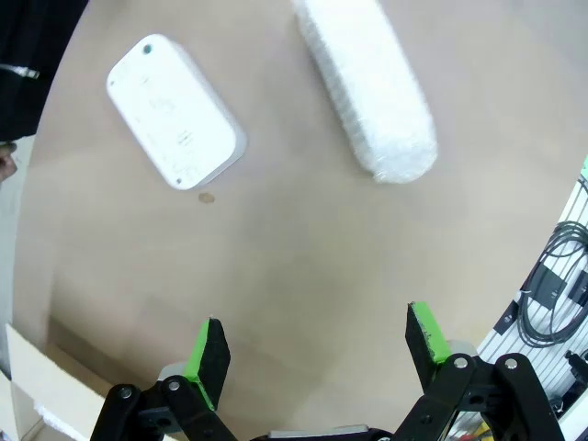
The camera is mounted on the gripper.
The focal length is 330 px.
* **nearer the camera, the clock at pixel (175, 110) or the point at (210, 185):** clock at pixel (175, 110)
* **the point at (467, 397)-to-point at (194, 15) depth gap (cm):** 18
* **distance from camera to the point at (272, 71) (cm):** 28
* **line length the point at (194, 15) to the clock at pixel (175, 110) (cm):** 11
